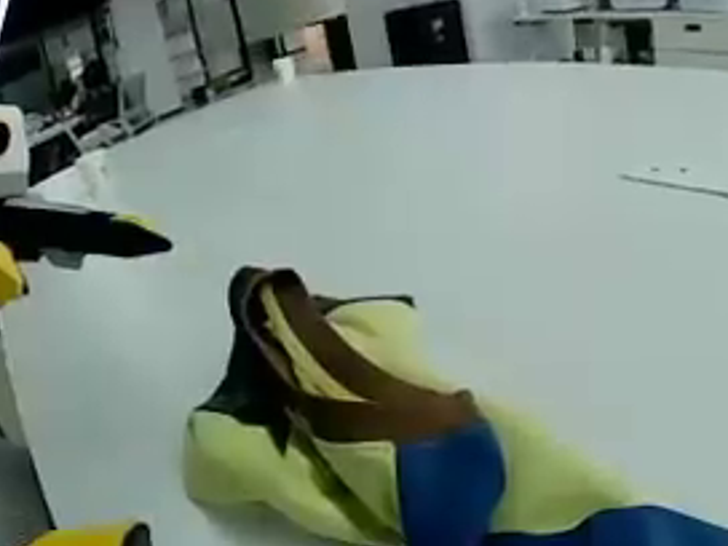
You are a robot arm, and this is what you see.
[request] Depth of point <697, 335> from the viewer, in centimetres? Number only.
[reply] 29.2
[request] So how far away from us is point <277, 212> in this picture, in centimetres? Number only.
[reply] 64.7
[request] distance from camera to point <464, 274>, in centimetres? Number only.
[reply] 42.5
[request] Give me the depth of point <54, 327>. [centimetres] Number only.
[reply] 53.0
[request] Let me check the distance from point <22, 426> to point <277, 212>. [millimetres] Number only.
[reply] 369
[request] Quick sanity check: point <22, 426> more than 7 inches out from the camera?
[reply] Yes.
